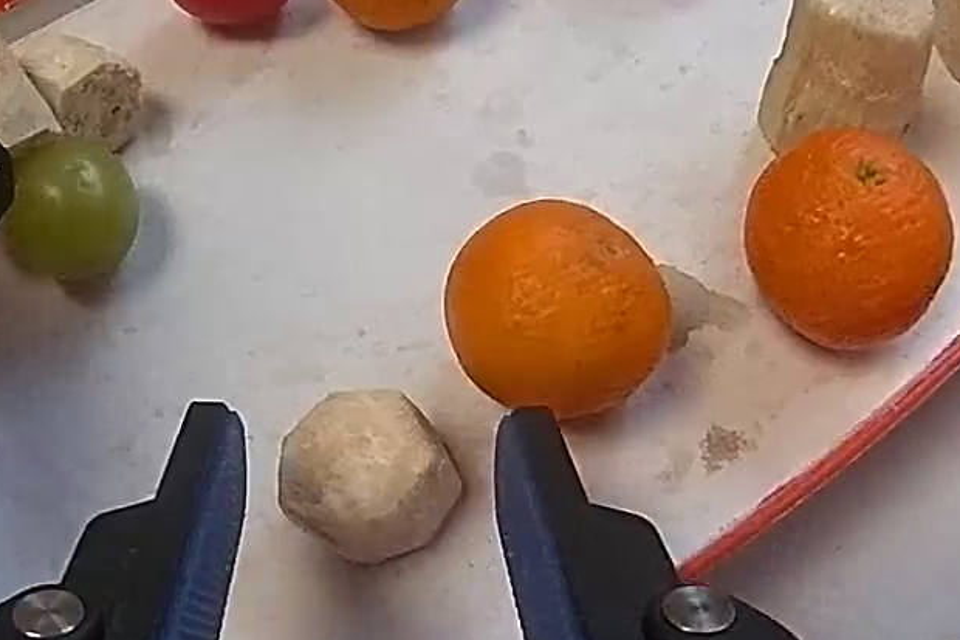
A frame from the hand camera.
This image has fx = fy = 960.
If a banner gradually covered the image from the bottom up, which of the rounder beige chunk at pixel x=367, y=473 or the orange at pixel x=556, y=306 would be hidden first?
The rounder beige chunk.
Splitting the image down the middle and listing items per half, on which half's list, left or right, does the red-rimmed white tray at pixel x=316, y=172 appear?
Left.
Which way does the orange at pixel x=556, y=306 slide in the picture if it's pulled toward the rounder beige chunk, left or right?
Left.
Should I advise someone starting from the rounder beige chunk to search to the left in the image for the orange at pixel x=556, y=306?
No.
